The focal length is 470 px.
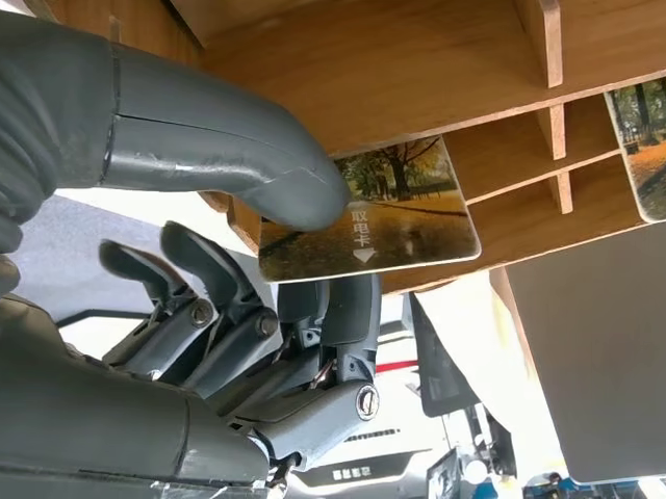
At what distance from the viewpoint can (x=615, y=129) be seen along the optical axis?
0.321 ft

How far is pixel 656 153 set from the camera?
0.10 m

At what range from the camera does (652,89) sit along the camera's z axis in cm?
9.7

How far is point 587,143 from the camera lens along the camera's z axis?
0.10 m

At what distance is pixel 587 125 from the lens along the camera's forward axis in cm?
10.1

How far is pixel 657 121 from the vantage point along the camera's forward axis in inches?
3.77

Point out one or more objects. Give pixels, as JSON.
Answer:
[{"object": "room key", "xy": [382, 213]}]
